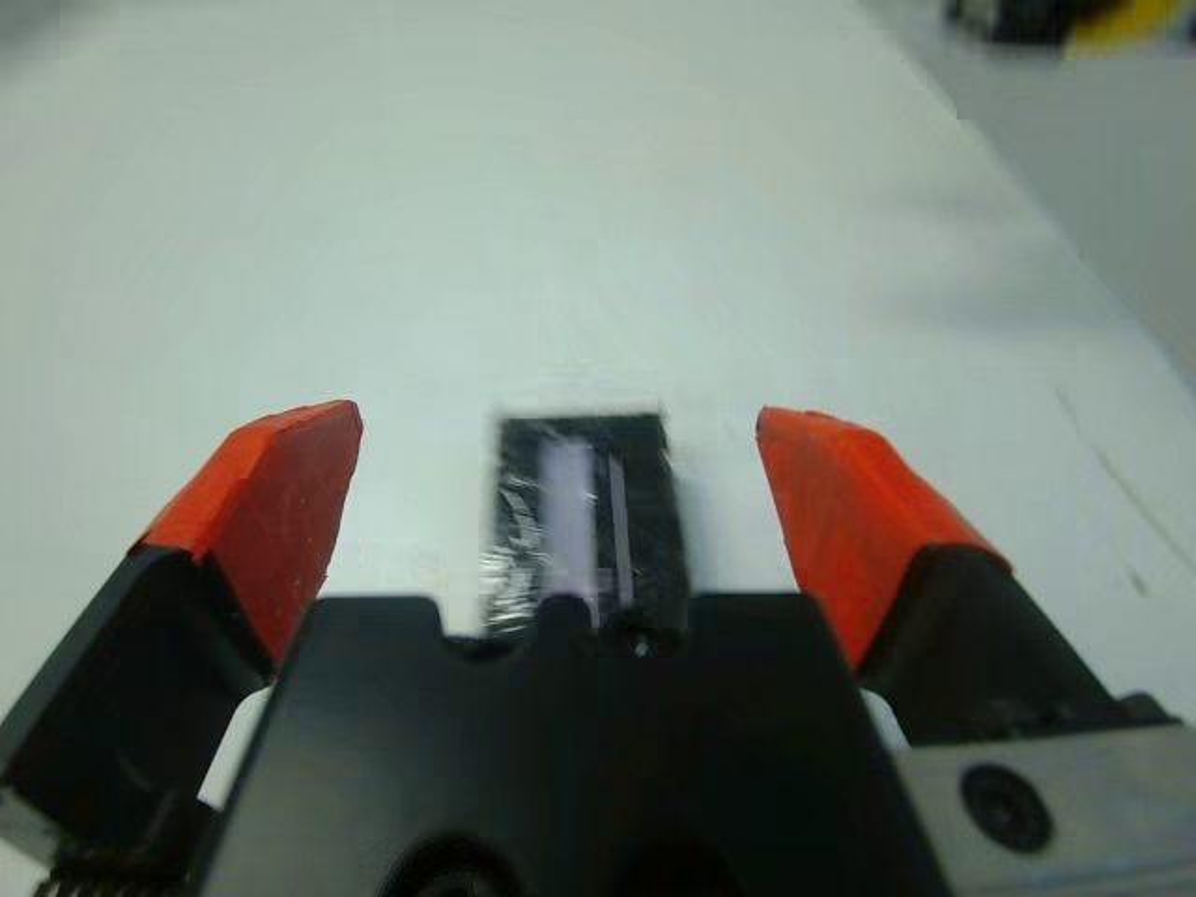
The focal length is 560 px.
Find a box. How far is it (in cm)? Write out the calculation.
Pixel: (583, 511)
Edges: (492, 528), (679, 528)
Span in the image = 679 − 492 = 187 px
True span ≈ 5.6 cm
Distance = focal length × true span / span in the image = 560 × 5.6 / 187 = 16.8 cm
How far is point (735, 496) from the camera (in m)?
0.19
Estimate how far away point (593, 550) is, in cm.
16.2
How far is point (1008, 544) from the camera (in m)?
0.18
